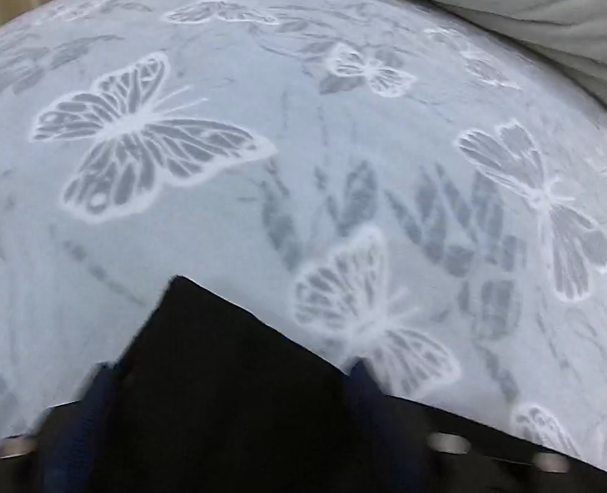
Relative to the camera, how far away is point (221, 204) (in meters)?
0.165

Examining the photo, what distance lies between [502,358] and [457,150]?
13.2 centimetres

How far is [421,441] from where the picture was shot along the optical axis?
0.079m

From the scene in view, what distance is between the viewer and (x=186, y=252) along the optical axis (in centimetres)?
14.8

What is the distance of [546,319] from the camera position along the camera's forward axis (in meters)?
0.167

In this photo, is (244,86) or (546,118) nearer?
(244,86)

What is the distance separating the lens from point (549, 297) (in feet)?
0.576

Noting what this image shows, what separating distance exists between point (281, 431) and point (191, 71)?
215mm

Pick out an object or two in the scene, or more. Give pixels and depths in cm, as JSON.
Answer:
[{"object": "black pants", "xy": [227, 413], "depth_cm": 11.3}]

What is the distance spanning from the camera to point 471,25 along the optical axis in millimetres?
418

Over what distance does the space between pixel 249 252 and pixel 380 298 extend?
0.056 metres

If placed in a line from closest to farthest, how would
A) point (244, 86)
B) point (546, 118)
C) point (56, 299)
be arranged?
point (56, 299)
point (244, 86)
point (546, 118)

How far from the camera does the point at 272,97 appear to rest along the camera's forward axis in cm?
21.9

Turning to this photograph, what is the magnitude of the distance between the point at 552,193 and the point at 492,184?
64 mm

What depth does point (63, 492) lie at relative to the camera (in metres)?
0.055

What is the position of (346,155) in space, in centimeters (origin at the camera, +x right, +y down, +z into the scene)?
(2.4, -4.7, 19.9)

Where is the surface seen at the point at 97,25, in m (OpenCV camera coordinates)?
(-0.166, -0.196, 0.258)

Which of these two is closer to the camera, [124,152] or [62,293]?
[62,293]
